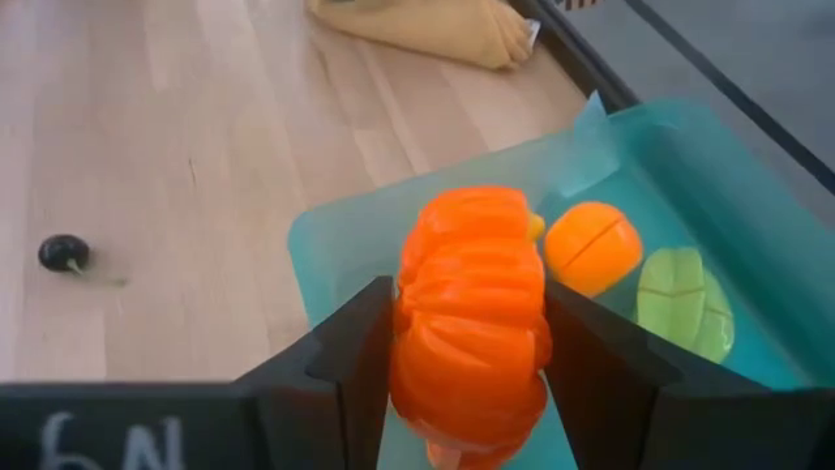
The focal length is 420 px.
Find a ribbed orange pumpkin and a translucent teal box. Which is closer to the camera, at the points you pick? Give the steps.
Ribbed orange pumpkin: pixel (471, 353), depth ≈ 8.3 cm
Translucent teal box: pixel (654, 161), depth ≈ 29.3 cm
Depths: 8.3 < 29.3
Answer: ribbed orange pumpkin
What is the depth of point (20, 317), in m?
0.261
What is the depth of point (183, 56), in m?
0.372
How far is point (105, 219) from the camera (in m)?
0.294
